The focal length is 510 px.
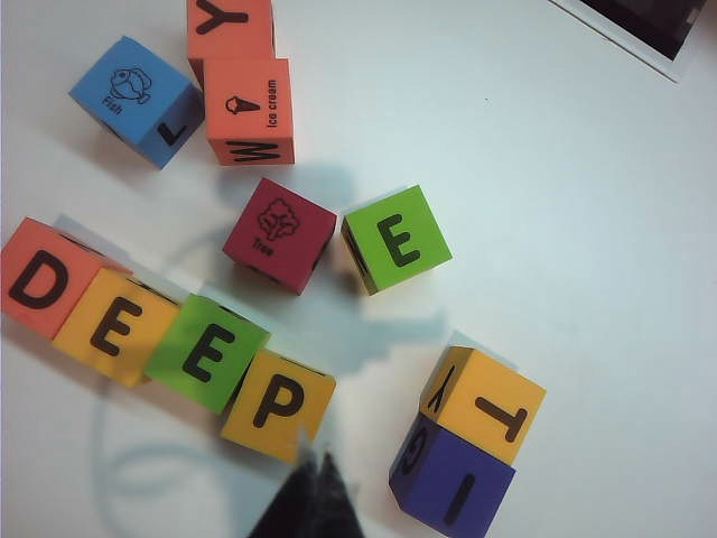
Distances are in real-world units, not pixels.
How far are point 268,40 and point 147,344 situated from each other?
195 mm

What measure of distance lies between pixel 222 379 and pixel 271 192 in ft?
0.367

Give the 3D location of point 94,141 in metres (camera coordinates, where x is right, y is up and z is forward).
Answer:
(-0.182, 0.085, 0.346)

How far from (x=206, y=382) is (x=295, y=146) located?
172 millimetres

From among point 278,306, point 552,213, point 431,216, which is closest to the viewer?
point 431,216

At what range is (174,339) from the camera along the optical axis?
0.287m

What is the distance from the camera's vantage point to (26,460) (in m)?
0.317

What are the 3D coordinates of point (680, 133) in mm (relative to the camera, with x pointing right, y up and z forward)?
(244, 103, 395)

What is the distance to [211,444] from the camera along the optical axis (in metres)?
0.331

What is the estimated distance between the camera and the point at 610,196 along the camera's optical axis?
15.04 inches

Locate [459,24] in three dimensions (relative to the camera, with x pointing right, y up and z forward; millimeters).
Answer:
(72, 183, 386)

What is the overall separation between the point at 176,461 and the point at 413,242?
0.674 feet

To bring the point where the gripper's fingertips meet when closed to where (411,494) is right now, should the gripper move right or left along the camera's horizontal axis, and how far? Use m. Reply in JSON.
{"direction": "right", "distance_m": 0.036}

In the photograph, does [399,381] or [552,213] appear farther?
[552,213]

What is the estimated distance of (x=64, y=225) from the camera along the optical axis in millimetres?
337

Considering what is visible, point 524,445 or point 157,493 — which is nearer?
point 157,493

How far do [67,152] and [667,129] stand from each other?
1.428 ft

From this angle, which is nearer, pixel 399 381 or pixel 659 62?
pixel 399 381

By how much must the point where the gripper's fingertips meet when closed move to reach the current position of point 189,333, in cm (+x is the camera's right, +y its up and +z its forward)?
(-9.0, 0.0, 19.3)

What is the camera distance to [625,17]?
0.402 meters

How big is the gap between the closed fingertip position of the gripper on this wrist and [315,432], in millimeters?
203

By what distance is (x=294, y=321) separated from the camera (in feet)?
1.135

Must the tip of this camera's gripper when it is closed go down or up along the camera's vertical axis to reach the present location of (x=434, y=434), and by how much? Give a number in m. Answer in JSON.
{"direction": "down", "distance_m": 0.062}

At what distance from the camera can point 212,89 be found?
30.7 cm

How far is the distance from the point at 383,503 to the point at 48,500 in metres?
0.210

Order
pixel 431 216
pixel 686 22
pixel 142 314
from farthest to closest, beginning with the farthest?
pixel 686 22, pixel 431 216, pixel 142 314

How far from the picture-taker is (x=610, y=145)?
38.7 centimetres
